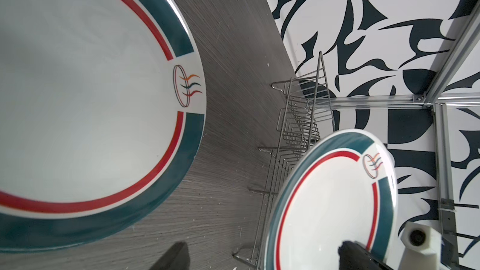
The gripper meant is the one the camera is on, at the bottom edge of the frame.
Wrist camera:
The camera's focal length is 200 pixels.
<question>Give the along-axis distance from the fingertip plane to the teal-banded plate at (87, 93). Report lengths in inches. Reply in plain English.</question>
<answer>For the fingertips to be even with the teal-banded plate at (87, 93), the arm must advance 3.6 inches.</answer>
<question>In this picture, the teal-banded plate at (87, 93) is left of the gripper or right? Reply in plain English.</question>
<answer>The lateral correction needed for the teal-banded plate at (87, 93) is to the left.</answer>
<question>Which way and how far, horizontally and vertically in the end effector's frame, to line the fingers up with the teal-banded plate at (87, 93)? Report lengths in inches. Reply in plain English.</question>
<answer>To line the gripper up with the teal-banded plate at (87, 93) in its own frame, it should move 5.1 inches left and 1.9 inches up.</answer>
